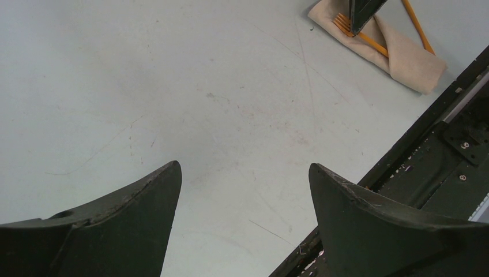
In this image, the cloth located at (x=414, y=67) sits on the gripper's right.
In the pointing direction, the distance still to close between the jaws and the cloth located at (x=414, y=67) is 11.3 in.
